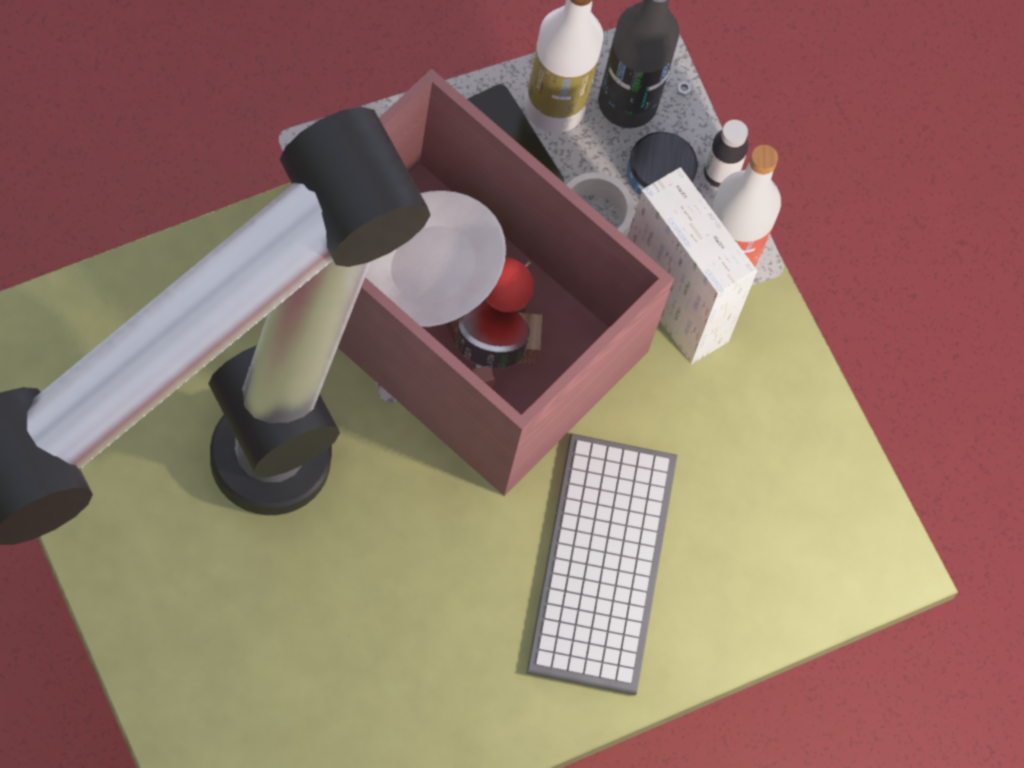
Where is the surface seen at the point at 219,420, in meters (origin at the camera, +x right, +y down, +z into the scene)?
(-0.343, 0.043, 3.802)

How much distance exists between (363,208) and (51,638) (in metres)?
1.438

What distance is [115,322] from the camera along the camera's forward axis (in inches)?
152.36

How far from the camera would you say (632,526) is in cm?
382.0

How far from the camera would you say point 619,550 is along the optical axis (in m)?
3.804

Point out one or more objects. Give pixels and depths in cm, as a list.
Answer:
- keyboard [602,564]: 379.9 cm
- box [692,263]: 374.4 cm

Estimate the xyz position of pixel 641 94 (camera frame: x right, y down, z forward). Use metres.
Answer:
(0.158, -0.352, 3.946)

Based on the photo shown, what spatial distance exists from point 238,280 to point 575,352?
0.816m

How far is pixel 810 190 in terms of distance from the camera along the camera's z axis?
4762 millimetres

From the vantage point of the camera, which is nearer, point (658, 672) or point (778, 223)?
point (658, 672)

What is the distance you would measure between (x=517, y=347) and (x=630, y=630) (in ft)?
1.165

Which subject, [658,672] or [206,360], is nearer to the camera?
[206,360]

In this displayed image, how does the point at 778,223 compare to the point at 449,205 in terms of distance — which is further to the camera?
the point at 778,223

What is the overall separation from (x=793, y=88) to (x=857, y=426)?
103.6cm

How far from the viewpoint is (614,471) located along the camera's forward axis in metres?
3.841

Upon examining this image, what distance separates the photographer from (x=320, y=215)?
3.170m

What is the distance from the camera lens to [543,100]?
3953 mm

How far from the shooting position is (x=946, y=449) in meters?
4.629
